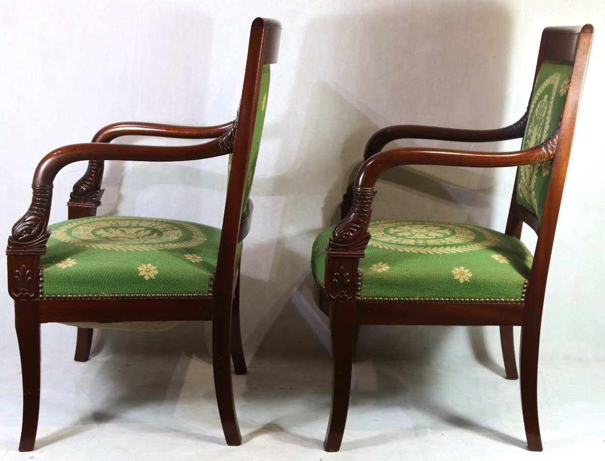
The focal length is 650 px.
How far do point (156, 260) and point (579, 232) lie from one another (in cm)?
152

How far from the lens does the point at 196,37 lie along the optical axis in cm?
208

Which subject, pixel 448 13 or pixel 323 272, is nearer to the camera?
pixel 323 272

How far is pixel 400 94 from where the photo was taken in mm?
2156

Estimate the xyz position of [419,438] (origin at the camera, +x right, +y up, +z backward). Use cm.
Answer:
(33, -59, -184)

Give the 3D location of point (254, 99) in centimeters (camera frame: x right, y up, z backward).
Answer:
(-11, 31, -154)

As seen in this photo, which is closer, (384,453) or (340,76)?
(384,453)

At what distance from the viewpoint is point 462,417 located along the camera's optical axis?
1966mm

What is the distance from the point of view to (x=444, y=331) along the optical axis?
2361mm

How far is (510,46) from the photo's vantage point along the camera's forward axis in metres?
2.12

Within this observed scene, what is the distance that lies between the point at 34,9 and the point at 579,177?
1893 mm

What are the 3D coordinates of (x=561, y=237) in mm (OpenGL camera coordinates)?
(923, -25, -2305)

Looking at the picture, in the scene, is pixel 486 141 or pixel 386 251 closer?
pixel 386 251

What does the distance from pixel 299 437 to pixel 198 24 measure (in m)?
1.31

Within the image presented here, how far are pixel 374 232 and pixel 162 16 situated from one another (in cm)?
97

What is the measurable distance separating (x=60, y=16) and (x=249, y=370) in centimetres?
131

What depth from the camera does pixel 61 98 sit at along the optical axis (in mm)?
2123

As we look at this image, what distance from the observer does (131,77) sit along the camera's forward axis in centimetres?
211

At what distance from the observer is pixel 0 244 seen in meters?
2.24

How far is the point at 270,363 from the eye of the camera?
2295 millimetres

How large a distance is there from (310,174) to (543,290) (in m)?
0.88
